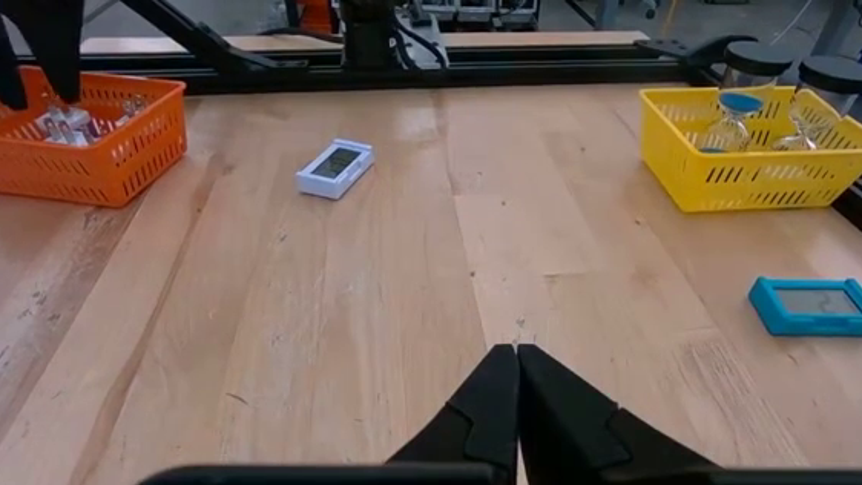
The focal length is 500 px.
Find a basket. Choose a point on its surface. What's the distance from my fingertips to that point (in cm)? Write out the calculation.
Where the fingertips would meet: at (516, 361), depth ≈ 10.9 cm
Basket: at (758, 178), depth ≈ 36.0 cm
Ahead = object depth - fingertip depth = 36.0 - 10.9 = 25.1 cm
Right of the fingertips ≈ 20.1 cm
Down from the fingertips ≈ -9.0 cm
Distance = √(ahead² + right² + down²) = √(25.1² + 20.1² + (-9.0)²) = 33.4 cm
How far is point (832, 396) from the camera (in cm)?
26.4
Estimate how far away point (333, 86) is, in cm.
52.4
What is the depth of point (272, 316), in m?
0.293
